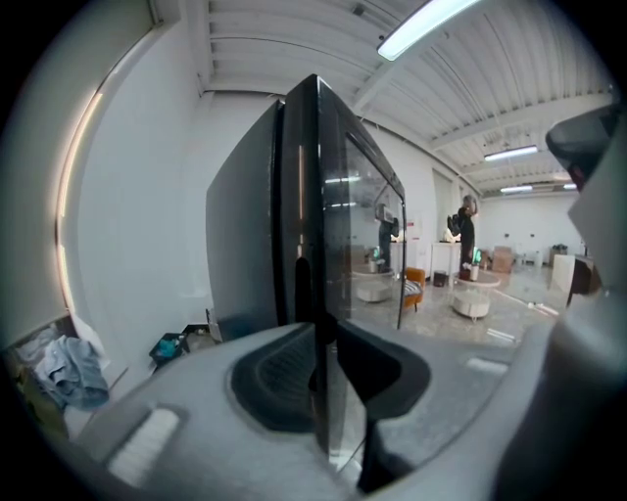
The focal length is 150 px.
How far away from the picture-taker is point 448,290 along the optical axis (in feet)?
6.342

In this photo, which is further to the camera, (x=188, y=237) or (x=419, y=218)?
(x=419, y=218)

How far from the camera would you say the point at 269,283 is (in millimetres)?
114

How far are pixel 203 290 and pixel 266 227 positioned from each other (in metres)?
1.608

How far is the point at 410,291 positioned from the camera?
51.55 inches

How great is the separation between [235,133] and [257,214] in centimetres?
181.1

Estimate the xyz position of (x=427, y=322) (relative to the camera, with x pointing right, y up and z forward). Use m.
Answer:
(1.113, -0.761, 1.228)

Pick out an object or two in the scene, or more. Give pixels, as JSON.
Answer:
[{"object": "door", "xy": [357, 235]}]

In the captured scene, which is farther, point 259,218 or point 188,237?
point 188,237

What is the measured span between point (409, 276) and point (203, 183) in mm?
2362

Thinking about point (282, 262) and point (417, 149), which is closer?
point (282, 262)

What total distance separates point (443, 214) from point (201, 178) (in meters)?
4.144

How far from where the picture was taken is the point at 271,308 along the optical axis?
0.115m

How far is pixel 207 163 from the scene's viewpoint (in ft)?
3.743

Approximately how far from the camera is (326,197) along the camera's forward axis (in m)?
0.102

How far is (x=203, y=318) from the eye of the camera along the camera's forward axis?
47.31 inches

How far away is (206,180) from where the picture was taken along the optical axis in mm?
1159

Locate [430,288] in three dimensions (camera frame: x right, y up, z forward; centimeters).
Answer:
(189.7, -67.7, 213.4)
